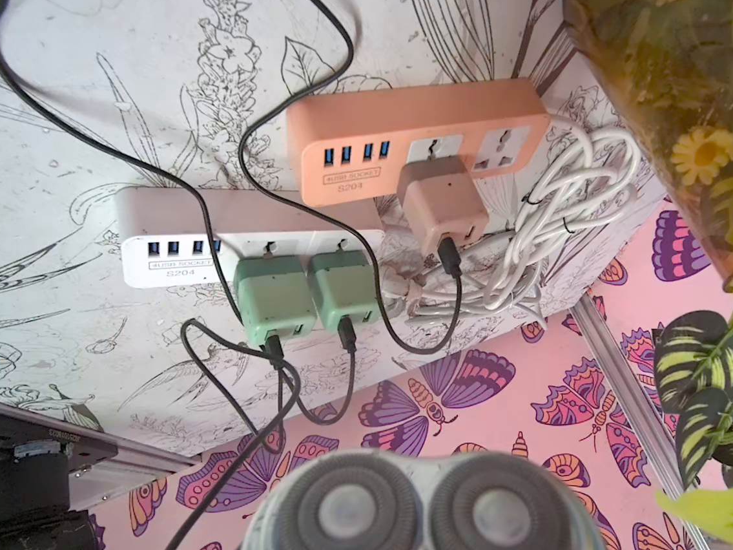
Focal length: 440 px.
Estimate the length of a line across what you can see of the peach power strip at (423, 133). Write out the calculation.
Actual span ≈ 15.7 cm
Endpoints: (290, 155), (547, 113)
Span in pixels = sqrt((547 - 290)^2 + (155 - 113)^2) = 260 px
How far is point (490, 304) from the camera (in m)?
0.47
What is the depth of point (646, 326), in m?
0.72
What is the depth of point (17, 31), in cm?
16.2
